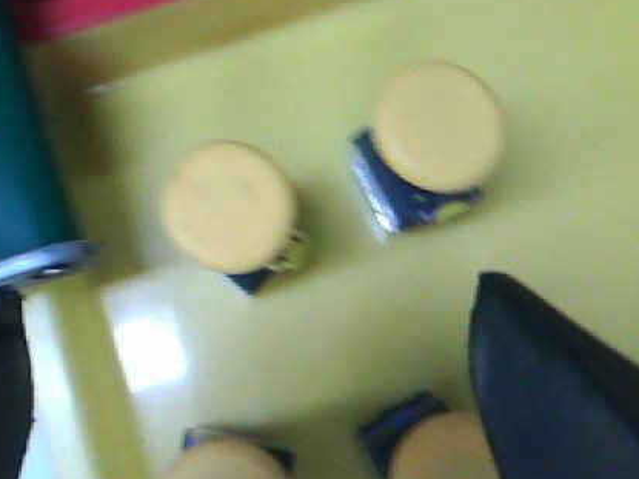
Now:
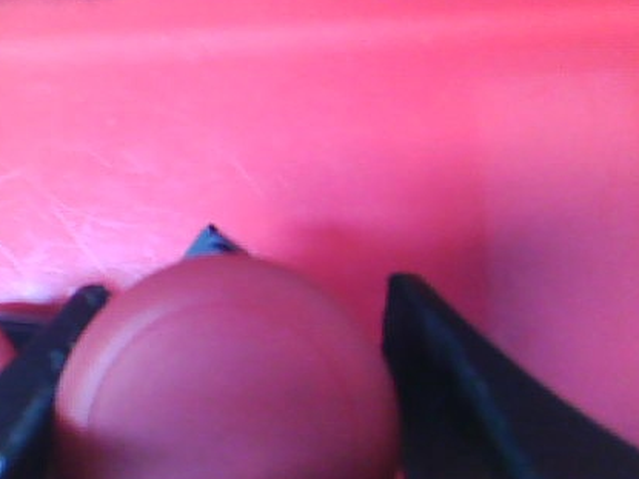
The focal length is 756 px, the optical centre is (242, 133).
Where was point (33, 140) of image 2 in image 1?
out of view
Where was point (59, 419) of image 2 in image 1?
on the gripper
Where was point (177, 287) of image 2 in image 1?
moved
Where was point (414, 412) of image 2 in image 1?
on the gripper
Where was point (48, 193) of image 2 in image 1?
out of view
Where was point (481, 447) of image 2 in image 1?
on the gripper
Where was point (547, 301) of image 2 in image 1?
out of view
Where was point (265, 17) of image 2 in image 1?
out of view
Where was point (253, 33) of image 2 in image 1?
out of view
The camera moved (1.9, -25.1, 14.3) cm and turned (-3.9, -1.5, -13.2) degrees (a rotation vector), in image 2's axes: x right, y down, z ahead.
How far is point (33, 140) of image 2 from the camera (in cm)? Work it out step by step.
Same point in image 1: out of view, so can't triangulate
Depth: about 20.9 cm
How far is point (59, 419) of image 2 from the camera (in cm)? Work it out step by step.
Same point in image 1: it moves with the camera, so can't triangulate
Depth: about 7.8 cm
